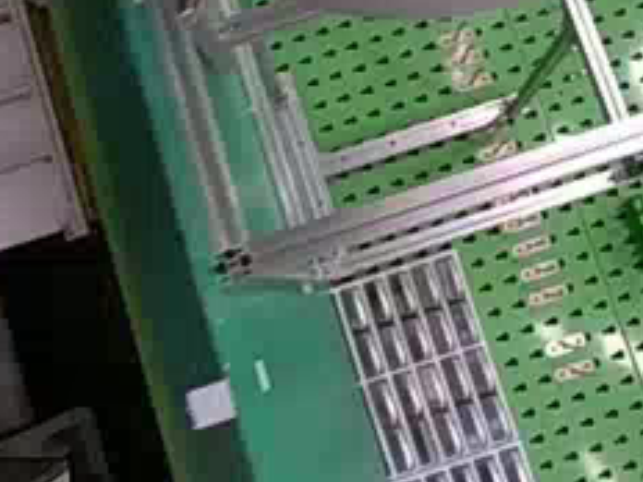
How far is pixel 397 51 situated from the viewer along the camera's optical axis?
3.959 ft

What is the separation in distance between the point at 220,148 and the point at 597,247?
97.8 cm

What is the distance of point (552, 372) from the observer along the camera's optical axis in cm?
112.5

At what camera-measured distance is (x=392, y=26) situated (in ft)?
3.975

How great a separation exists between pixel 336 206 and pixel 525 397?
0.519 meters

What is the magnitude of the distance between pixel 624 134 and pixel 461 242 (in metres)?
0.840

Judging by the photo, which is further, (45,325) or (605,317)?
(45,325)

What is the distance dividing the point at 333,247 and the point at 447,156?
0.881 metres

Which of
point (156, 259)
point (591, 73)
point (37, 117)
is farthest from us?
point (37, 117)

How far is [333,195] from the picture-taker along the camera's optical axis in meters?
1.197

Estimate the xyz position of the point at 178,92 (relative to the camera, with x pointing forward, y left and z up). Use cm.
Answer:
(36.3, 8.4, 8.9)

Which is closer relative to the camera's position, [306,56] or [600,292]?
[600,292]

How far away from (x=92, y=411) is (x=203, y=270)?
1.071 meters

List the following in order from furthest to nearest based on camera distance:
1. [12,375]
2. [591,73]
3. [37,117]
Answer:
1. [12,375]
2. [37,117]
3. [591,73]

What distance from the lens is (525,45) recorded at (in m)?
1.180

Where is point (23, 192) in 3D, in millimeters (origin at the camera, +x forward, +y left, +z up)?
(886, 420, 70)

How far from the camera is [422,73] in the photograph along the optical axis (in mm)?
1197

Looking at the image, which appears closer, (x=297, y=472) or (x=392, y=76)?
(x=297, y=472)

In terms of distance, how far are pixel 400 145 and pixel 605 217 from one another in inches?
16.95

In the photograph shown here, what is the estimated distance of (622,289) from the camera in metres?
1.122

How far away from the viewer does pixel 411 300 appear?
1005 millimetres

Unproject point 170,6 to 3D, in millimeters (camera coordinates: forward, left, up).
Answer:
(367, 91, 143)

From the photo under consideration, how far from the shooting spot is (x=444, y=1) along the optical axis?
0.791 feet
